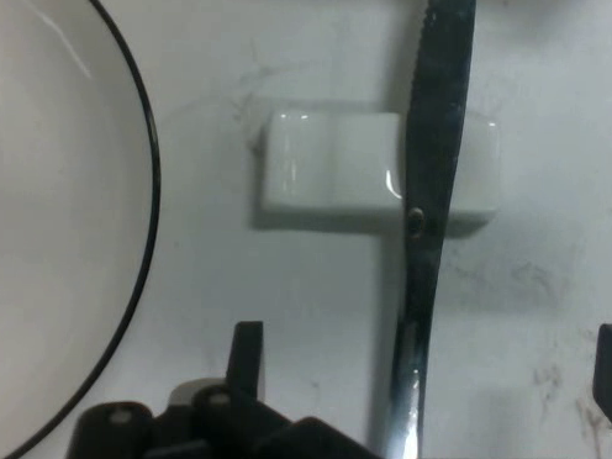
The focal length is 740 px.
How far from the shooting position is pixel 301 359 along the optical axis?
24.3 cm

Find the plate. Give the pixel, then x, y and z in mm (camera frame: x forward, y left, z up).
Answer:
(17,198), at (240, 92, 10)

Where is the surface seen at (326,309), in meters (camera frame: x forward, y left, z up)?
(0.245, -0.007, -0.026)

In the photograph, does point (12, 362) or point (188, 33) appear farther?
point (188, 33)

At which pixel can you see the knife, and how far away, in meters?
(436,161), 0.232 meters

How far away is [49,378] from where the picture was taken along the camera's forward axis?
228 mm

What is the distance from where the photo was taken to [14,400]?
0.748 feet

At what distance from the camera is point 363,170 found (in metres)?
0.233

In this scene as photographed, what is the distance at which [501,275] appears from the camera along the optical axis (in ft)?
0.814

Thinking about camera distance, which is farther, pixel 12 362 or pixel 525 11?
pixel 525 11

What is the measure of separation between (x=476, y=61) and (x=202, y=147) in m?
0.098

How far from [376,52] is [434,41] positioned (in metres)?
0.025

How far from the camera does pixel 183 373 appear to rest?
24.1cm

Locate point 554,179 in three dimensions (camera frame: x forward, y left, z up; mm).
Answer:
(252, -83, 17)

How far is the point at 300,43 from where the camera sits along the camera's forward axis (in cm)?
25.4

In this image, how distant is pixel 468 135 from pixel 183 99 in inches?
3.74

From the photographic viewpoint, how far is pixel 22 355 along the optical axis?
233 millimetres

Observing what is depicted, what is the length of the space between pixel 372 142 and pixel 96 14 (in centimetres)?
9.3
